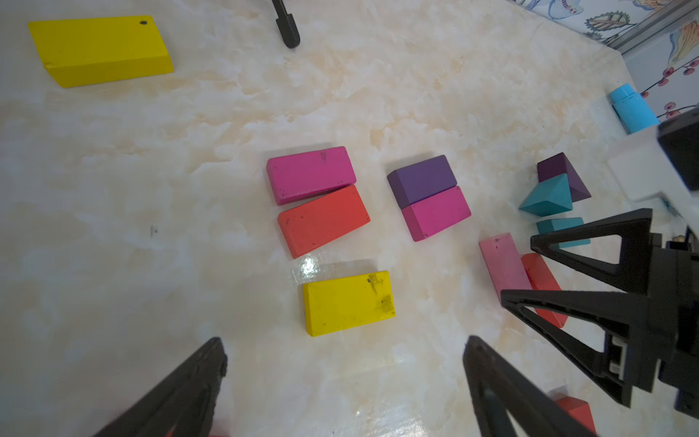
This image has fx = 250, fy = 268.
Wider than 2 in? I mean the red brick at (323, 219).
No
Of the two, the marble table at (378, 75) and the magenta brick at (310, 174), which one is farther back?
The marble table
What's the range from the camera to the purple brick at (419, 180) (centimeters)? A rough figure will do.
21 cm
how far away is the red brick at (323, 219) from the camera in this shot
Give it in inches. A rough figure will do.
7 in
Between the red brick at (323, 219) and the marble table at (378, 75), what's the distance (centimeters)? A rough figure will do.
16 cm
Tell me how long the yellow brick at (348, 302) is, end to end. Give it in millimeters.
61 mm
